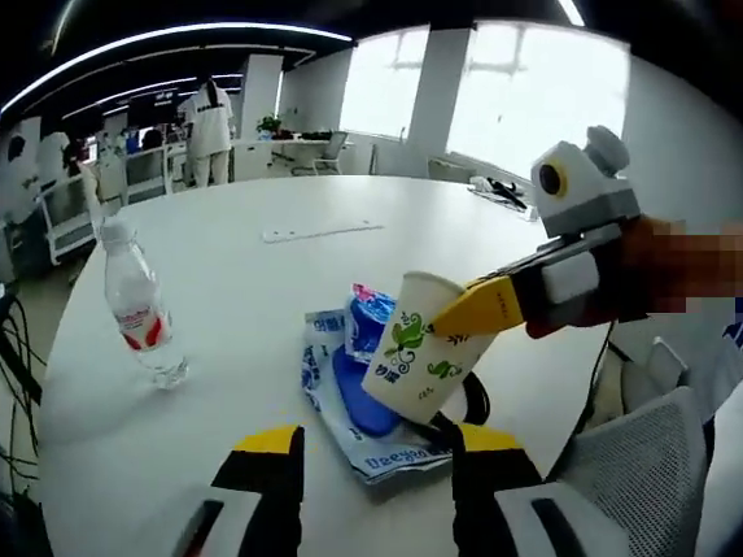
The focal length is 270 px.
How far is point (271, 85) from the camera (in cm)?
394.3
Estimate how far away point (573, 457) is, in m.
0.220
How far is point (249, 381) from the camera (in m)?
0.253
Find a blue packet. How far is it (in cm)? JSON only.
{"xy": [371, 309], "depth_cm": 29.4}
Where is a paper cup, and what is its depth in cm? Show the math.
Pixel: (416, 369)
Opposite edges: (384, 332), (471, 367)
Apparent size = √((471 − 384)² + (367 − 332)²) = 94 px
Physical size ≈ 5.7 cm
Depth = focal length × physical size / apparent size = 270 × 5.7 / 94 = 16.4 cm
